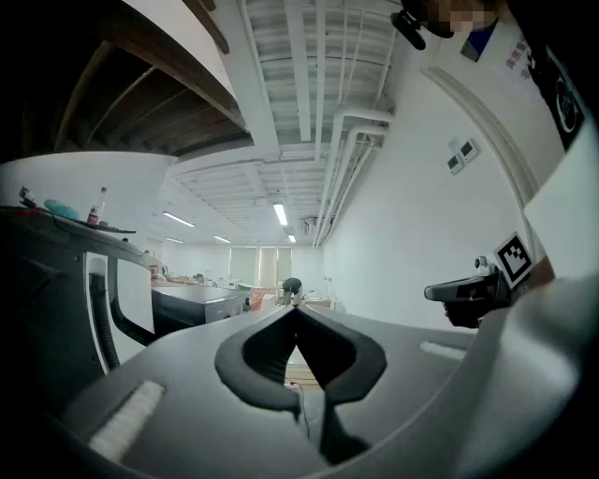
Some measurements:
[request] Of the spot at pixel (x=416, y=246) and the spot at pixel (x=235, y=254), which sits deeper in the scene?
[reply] spot at pixel (x=235, y=254)
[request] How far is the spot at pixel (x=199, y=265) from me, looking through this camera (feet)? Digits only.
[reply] 13.8
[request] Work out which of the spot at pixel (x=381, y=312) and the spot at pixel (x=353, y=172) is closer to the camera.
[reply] spot at pixel (x=381, y=312)
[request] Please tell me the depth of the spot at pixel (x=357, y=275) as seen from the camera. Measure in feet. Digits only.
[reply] 6.8
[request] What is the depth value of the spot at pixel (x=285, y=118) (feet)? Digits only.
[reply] 4.3
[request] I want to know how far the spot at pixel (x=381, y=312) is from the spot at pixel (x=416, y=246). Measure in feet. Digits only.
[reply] 2.9
